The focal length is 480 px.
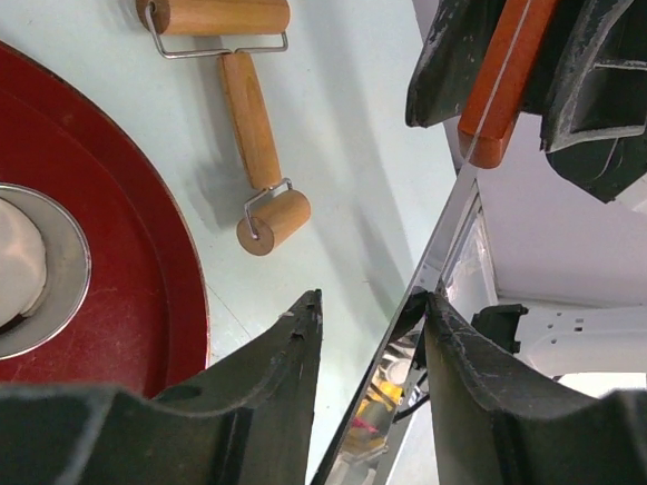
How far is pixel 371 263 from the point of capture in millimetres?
515

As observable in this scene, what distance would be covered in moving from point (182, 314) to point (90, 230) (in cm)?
7.2

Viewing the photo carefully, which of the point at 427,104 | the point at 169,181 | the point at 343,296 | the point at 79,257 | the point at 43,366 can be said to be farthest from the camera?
the point at 343,296

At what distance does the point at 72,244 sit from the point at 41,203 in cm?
2.4

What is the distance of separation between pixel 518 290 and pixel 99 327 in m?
0.795

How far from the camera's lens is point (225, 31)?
31.3cm

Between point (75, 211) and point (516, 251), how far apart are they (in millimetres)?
741

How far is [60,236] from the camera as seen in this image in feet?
0.768

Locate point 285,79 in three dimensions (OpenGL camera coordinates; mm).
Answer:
(-29, 131, -391)

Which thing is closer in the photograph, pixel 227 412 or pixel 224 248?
pixel 227 412

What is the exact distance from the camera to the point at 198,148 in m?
0.327

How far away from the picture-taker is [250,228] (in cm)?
33.1

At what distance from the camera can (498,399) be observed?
2.63 inches

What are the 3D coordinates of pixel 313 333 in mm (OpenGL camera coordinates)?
(-2, -22, -119)

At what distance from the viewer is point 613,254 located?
73.1cm

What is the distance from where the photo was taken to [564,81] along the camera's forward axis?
0.407ft

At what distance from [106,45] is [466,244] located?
59.0cm

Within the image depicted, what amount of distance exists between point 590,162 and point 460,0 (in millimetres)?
159

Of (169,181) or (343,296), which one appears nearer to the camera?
(169,181)

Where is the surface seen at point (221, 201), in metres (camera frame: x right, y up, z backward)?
(-0.070, 0.028, -0.344)

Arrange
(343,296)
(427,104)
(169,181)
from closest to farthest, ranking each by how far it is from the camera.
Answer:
(427,104), (169,181), (343,296)

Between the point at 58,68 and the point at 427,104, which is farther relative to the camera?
the point at 58,68

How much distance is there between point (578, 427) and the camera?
0.041 meters
